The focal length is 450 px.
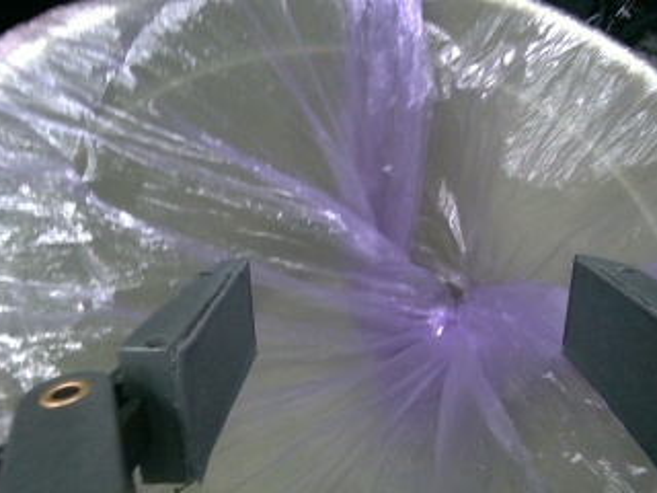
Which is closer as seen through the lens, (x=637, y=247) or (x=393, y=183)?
(x=637, y=247)

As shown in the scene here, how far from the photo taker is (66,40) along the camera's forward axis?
0.472ft

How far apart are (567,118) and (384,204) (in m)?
0.085

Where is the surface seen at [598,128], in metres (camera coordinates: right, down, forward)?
(0.097, -0.043, 0.152)

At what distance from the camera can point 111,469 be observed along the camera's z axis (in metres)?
0.050

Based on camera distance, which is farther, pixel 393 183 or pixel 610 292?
pixel 393 183

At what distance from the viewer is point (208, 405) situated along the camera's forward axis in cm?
7.8

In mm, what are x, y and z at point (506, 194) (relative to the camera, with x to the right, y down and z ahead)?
(78, -23, 189)

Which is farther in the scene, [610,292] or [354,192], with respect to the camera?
[354,192]

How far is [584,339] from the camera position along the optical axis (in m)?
0.088

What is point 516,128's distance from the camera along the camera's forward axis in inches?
7.00

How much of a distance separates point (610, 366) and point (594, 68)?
0.379 ft

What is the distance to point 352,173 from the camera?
0.203m

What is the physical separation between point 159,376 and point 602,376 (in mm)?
80

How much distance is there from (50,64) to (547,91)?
16.8 cm

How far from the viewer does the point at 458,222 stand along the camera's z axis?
8.33 inches

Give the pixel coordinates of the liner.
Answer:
(428,309)

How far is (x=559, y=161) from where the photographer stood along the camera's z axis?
0.168m
